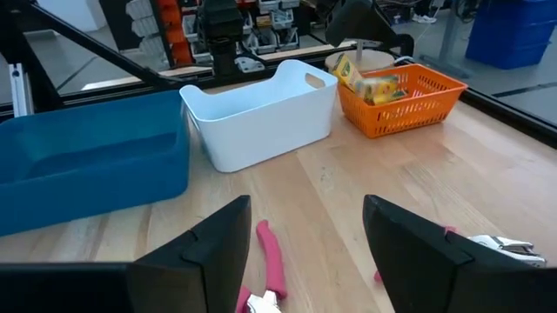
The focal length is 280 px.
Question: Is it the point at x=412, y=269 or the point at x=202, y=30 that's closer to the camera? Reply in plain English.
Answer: The point at x=412, y=269 is in front.

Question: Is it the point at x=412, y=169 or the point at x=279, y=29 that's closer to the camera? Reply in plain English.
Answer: The point at x=412, y=169 is in front.

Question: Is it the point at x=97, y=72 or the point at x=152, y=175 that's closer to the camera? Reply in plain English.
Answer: The point at x=152, y=175 is in front.

